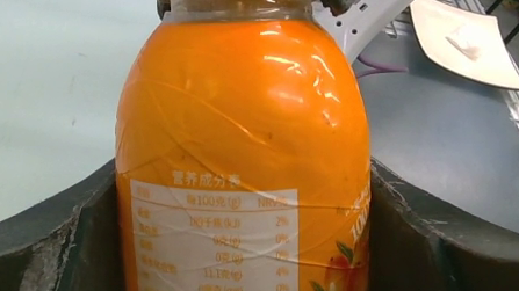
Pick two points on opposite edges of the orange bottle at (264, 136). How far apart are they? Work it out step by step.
Actual span ≈ 5.7 cm
Edges: (116, 136), (368, 136)
Span in the image = 368 - 116 = 252 px
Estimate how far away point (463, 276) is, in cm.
6.7
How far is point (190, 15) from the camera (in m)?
0.102
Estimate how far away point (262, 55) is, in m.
0.093
